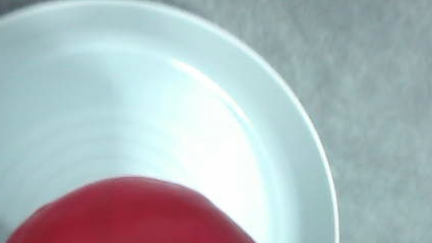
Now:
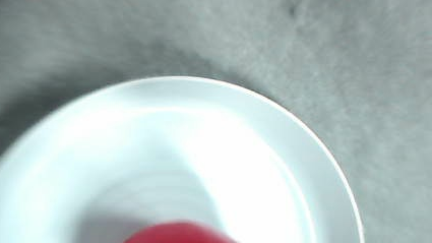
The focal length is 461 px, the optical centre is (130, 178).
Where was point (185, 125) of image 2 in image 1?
[116, 63]
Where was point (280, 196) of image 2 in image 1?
[235, 140]
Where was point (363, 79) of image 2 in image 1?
[318, 3]
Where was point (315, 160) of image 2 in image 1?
[269, 91]
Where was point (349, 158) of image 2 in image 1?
[311, 93]
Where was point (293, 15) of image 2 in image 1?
out of view
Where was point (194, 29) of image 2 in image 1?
out of view
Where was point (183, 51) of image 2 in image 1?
out of view
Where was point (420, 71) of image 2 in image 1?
out of view
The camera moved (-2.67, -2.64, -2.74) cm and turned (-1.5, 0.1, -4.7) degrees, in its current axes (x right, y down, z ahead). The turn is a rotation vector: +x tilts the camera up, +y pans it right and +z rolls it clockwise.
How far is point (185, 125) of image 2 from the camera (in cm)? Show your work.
Match in image 1: (116, 63)
Lens distortion: small
Without the rotation = (116, 63) rotated by (1.5, -0.1, 4.7) degrees = (125, 49)
Parallax in y = 49 - 125 = -76 px
Pixels from centre = 49 - 178 = -129 px
Depth = (focal length * move down - pixels from centre * move ahead) / parallax = (461 * (-2.64) - (-129) * (-2.74)) / (-76) = (-1217.04 - 353.46) / (-76) = -1570.5 / (-76) = 20.7 cm
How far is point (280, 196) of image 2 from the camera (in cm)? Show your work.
Match in image 1: (235, 140)
Lens distortion: small
Without the rotation = (235, 140) rotated by (1.5, -0.1, 4.7) degrees = (238, 137)
Parallax in y = 137 - 196 = -59 px
Pixels from centre = 137 - 178 = -41 px
Depth = (focal length * move down - pixels from centre * move ahead) / parallax = (461 * (-2.64) - (-41) * (-2.74)) / (-59) = (-1217.04 - 112.34) / (-59) = -1329.38 / (-59) = 22.5 cm
